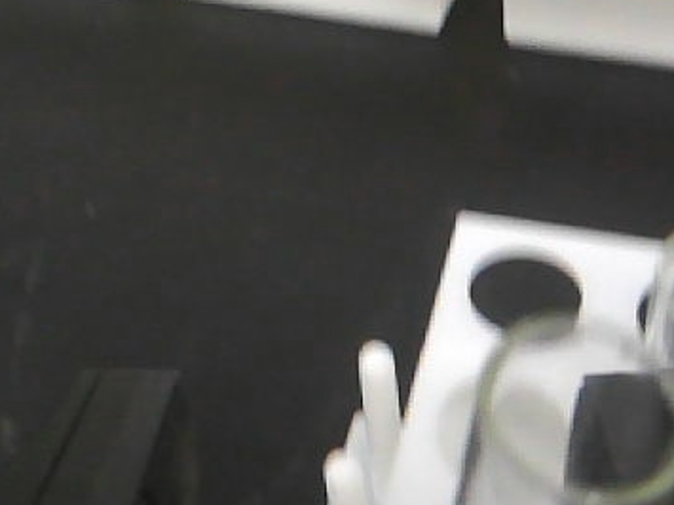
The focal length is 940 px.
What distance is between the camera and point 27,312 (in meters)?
0.330

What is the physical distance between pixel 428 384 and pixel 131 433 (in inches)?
4.06

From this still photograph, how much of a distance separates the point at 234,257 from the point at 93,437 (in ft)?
0.799

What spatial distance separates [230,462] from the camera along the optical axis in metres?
0.285

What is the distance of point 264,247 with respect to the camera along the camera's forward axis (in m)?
0.339

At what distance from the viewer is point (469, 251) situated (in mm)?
204

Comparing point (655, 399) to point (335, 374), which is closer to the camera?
point (655, 399)

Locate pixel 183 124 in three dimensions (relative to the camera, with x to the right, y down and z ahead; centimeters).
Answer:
(-6.4, -5.3, 38.8)

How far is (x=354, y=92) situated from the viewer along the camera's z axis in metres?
0.391

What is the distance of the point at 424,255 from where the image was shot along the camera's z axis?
1.081 feet

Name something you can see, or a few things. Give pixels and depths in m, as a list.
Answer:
- rack (602,335): 0.100 m

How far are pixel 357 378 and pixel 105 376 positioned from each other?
0.198 meters

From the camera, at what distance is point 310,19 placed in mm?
429

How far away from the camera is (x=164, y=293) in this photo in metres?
0.330

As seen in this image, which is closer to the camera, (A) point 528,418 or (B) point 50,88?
(A) point 528,418

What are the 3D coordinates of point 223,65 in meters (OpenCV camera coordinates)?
(-0.050, -0.083, 0.412)

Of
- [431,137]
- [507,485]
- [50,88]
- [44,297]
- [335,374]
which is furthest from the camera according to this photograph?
[50,88]

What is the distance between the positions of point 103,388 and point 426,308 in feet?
0.715
